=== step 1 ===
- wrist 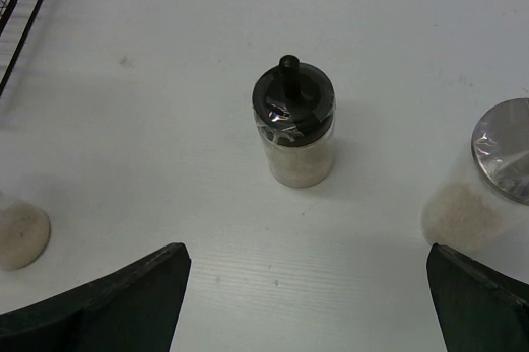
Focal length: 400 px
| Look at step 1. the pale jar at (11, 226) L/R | left |
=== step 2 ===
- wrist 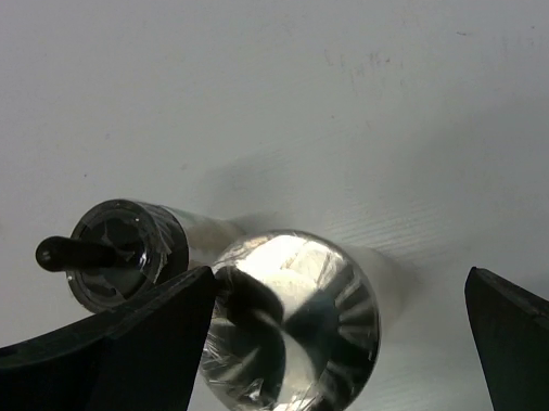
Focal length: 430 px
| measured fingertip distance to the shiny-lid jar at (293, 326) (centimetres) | 2.3 |
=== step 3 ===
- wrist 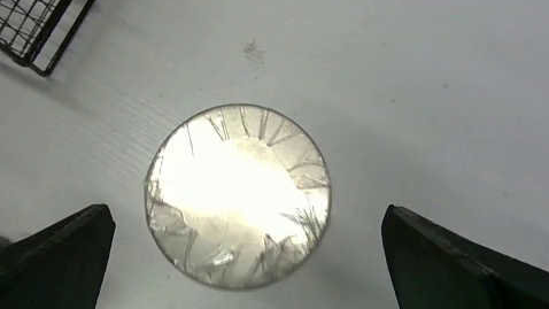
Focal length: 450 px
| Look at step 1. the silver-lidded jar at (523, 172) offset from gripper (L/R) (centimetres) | right by 12.0 |
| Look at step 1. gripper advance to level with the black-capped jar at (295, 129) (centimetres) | 14.2 |
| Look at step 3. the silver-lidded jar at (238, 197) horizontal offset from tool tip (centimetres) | left by 0.2 |
